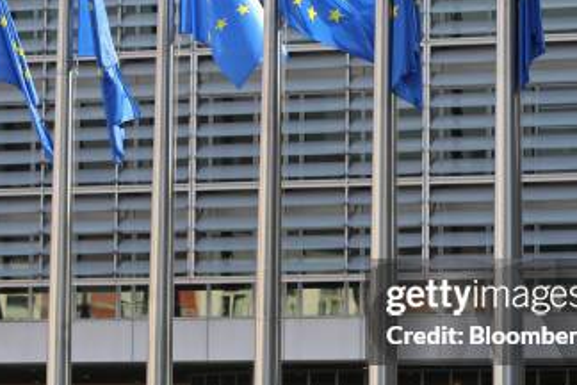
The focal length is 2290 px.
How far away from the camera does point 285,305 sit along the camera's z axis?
5550 centimetres

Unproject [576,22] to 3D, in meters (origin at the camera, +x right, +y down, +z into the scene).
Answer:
(6.86, -4.05, 54.75)

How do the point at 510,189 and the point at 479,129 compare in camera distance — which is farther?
the point at 479,129

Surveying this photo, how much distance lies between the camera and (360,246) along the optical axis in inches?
2180

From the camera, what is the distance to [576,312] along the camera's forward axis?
5329cm

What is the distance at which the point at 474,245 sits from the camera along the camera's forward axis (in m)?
54.4

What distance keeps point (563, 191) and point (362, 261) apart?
515 cm

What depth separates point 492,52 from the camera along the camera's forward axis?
5498 centimetres

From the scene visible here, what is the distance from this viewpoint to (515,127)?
33375 mm

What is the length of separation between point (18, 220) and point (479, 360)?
39.5 ft

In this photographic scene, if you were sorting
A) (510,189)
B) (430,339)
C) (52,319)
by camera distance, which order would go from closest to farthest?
1. (510,189)
2. (52,319)
3. (430,339)

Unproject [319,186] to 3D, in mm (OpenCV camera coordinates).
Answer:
(755, -151, 55634)

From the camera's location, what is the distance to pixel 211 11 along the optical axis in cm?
3646

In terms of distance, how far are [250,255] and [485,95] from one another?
6.89m

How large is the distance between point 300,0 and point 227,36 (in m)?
1.71

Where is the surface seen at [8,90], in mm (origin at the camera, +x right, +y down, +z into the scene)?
(-7110, -2596, 58091)

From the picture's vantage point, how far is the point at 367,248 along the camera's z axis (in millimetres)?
55334

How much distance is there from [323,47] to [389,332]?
21675 mm

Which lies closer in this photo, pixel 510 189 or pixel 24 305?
pixel 510 189

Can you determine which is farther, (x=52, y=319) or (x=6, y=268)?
(x=6, y=268)

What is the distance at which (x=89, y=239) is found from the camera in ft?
187

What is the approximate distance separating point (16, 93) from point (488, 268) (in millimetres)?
13064

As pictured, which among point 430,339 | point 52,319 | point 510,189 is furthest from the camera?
point 430,339
